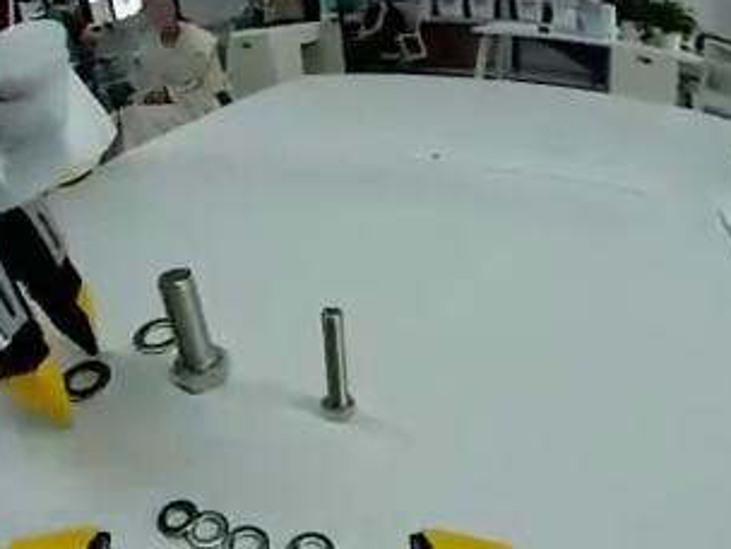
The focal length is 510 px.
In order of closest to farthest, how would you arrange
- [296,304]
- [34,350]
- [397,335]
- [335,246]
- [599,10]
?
[34,350] < [397,335] < [296,304] < [335,246] < [599,10]

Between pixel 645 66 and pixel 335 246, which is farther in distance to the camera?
pixel 645 66

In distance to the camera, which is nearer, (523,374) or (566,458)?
(566,458)

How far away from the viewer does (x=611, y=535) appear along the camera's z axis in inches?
7.11

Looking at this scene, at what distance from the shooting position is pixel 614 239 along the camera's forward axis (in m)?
0.404

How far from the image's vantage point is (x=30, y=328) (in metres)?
0.215

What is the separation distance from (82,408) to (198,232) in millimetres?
232

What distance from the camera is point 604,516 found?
0.622 feet

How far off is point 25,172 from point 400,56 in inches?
179.19

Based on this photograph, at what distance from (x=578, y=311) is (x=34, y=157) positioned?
321 mm

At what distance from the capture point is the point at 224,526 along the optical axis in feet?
0.630

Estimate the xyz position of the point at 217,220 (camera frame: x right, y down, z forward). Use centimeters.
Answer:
(-14.0, -5.3, 47.1)

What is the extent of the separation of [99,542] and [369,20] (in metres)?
4.671

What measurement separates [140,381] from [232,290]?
0.349 feet

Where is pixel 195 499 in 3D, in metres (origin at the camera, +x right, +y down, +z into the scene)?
(-0.073, 0.102, 0.203)

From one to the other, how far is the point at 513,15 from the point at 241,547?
16.633ft

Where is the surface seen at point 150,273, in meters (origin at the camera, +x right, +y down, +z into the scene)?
(-0.175, -0.002, 0.391)

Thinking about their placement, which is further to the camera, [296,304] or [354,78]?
[354,78]

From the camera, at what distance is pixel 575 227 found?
1.385 ft

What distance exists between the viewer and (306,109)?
0.871 metres

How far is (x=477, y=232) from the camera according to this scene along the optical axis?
1.380ft

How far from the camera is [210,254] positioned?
410mm

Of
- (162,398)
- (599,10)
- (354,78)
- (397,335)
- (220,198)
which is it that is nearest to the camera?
(162,398)
